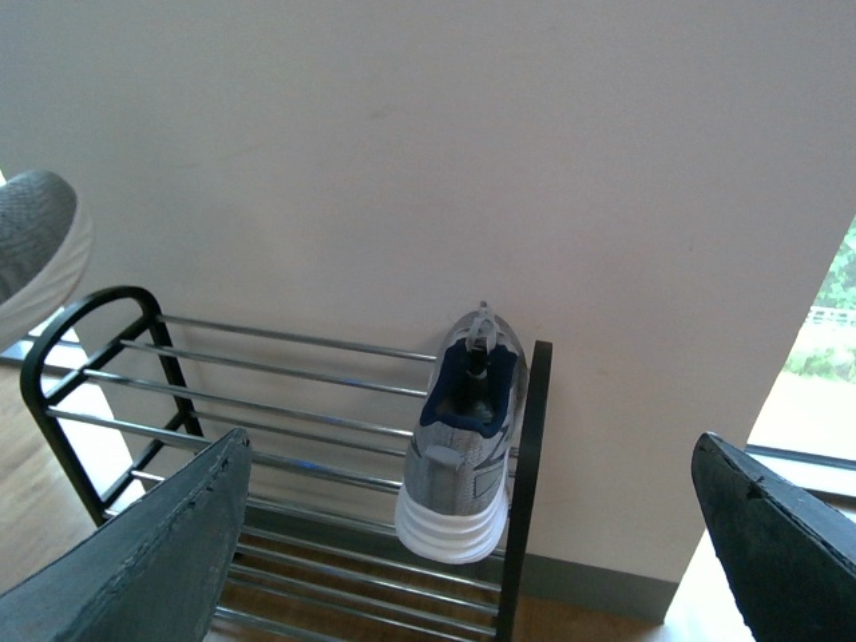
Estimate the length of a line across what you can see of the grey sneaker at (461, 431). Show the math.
Actual size ≈ 7.0 cm
Opposite edges: (419, 423), (509, 441)
Size in the image = √((509 - 419)² + (441 - 423)²) = 92 px
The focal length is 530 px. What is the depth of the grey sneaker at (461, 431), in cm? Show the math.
Distance from the camera = focal length · actual size / size in the image = 530 · 7.0 / 92 = 40.3 cm
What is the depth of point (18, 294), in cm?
34.1
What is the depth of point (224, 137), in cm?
55.7
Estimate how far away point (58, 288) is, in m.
0.366
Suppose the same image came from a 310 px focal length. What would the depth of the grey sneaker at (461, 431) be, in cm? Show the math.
Distance from the camera = focal length · actual size / size in the image = 310 · 7.0 / 92 = 23.6 cm
